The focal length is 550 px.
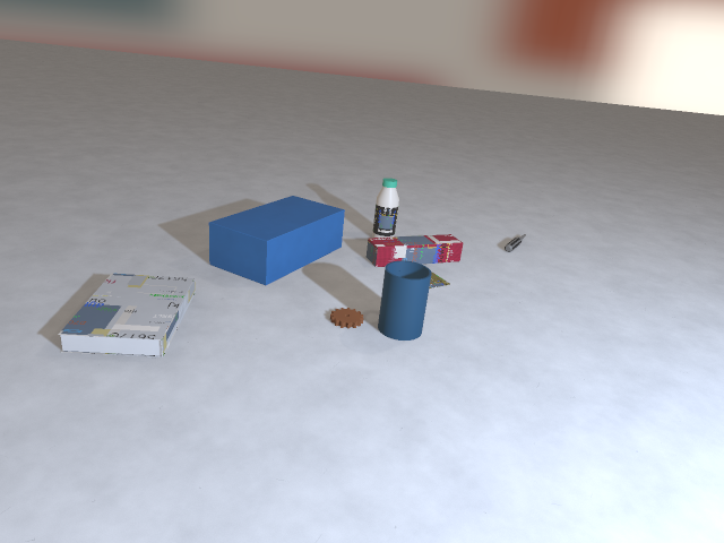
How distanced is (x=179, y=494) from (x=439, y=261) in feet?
2.30

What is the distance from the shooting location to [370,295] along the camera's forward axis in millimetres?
921

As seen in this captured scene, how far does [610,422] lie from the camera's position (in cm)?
66.8

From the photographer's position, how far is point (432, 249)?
1.06 m

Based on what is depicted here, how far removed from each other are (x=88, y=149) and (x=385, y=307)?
49.82 inches

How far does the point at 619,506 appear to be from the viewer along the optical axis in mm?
545

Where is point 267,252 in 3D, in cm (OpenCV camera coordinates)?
(-15.5, -3.1, 89.3)

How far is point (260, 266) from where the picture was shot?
908mm

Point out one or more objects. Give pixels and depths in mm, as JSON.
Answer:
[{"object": "book", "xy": [130, 316], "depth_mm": 734}, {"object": "bottle", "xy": [386, 209], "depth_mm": 1129}, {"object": "gear", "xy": [346, 318], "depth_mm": 823}, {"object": "box", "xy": [275, 238], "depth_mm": 901}]

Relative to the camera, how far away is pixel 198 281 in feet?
2.98

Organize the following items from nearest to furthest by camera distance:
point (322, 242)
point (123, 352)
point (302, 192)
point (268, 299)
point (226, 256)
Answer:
point (123, 352) < point (268, 299) < point (226, 256) < point (322, 242) < point (302, 192)

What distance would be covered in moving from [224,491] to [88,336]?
301mm

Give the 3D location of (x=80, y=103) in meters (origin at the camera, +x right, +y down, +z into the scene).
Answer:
(-1.208, -0.722, 2.343)

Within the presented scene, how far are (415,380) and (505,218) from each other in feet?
2.65

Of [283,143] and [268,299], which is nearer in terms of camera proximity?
[268,299]

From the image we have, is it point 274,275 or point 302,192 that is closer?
point 274,275

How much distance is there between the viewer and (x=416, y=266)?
2.672 feet

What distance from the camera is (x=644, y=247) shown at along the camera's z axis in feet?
4.29
